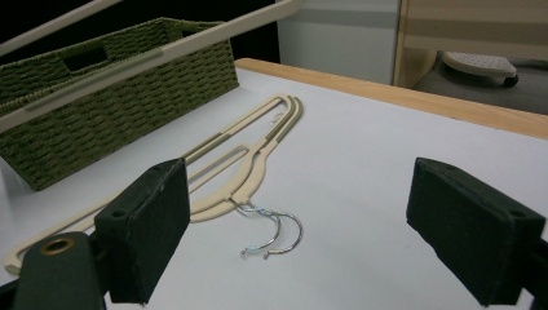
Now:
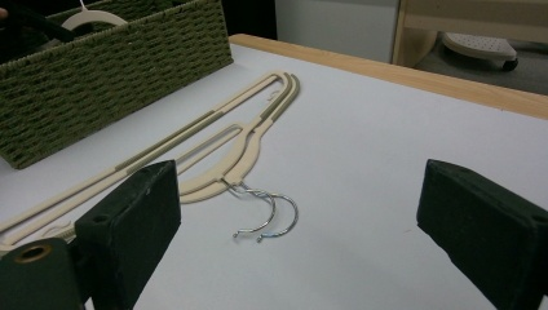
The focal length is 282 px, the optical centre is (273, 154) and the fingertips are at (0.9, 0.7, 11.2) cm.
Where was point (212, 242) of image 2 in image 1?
[220, 259]
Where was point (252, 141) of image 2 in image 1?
[258, 161]
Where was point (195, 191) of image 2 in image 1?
[204, 211]
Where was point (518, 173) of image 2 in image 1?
[513, 190]
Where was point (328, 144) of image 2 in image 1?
[331, 163]
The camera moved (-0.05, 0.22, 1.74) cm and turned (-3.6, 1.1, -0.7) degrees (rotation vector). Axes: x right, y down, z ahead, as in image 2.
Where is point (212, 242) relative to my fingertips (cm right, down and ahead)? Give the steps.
In image 1: (220, 259)
Lens distortion: small
Corrected for the turn = (220, 259) rotated by (3.6, -1.1, 0.7) degrees = (214, 239)
Parallax in y = 239 - 242 = -3 px, too small to triangulate
Depth by eye ~ 24.6 cm
Right of the camera = (x - centre x) * depth / focal length = (212 - 273) * 24.6 / 282 = -5.3 cm
Down from the camera = (y - centre y) * depth / focal length = (242 - 154) * 24.6 / 282 = 7.7 cm
Offset = (right, down, depth) - fingertips = (-5.3, 7.7, 24.6) - (0.9, 0.7, 11.2) = (-6.2, 7.0, 13.4) cm
Between the fingers? no
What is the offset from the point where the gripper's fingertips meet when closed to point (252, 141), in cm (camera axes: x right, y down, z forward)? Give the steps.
In image 1: (258, 161)
Lens distortion: small
Corrected for the turn = (258, 161) rotated by (3.6, -1.1, 0.7) degrees = (253, 143)
Parallax in y = 143 - 141 = 2 px, too small to triangulate
Depth by eye ~ 34.2 cm
Right of the camera = (x - centre x) * depth / focal length = (252 - 273) * 34.2 / 282 = -2.5 cm
Down from the camera = (y - centre y) * depth / focal length = (141 - 154) * 34.2 / 282 = -1.6 cm
Offset = (right, down, depth) - fingertips = (-2.5, -1.6, 34.2) - (0.9, 0.7, 11.2) = (-3.4, -2.3, 23.0) cm
Between the fingers? no
